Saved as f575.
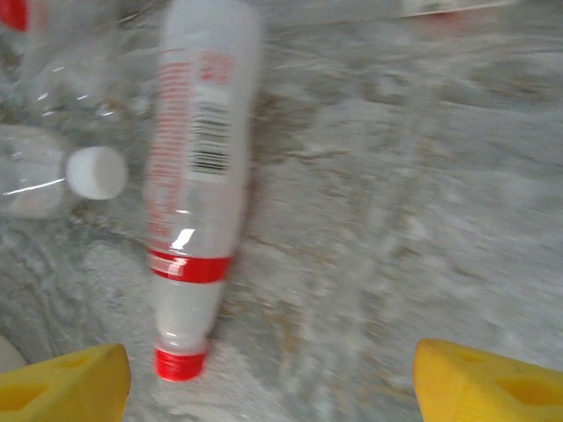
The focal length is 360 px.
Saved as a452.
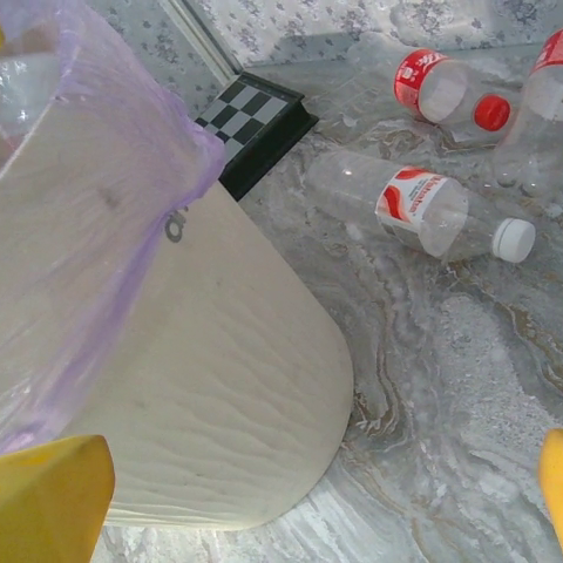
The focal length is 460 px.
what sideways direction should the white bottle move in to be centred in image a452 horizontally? left
